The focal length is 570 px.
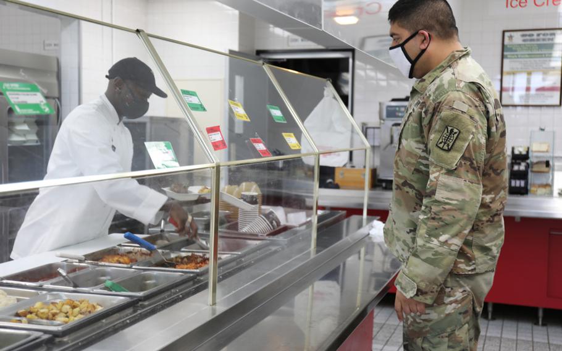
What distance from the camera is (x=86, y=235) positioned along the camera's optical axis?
1.73m

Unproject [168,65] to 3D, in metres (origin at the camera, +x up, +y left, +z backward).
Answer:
(0.36, 0.37, -1.87)

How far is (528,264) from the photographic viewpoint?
4309 millimetres

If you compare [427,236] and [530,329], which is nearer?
[427,236]

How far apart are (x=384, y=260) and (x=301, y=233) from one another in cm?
42

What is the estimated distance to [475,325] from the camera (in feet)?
6.21

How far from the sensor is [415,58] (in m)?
1.85

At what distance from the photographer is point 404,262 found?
1866 mm

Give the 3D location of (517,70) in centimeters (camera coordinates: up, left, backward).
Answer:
(111, -250, -596)

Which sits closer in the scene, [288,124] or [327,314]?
[327,314]

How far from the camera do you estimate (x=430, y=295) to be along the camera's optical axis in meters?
1.74

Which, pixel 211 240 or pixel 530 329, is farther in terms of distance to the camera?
pixel 530 329

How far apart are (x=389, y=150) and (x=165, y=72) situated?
3.39 meters

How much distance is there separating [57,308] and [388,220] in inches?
45.4

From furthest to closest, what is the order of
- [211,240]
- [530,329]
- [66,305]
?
[530,329], [211,240], [66,305]

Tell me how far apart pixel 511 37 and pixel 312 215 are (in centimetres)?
433

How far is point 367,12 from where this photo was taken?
9.41 ft

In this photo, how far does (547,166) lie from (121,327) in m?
4.38

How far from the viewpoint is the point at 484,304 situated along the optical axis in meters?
4.61

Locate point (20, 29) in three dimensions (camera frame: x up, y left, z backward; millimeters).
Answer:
(469, 841, -1821)

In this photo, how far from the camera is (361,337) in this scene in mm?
2523

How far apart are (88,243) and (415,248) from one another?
101 cm

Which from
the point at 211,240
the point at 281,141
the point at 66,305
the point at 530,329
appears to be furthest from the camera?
the point at 530,329
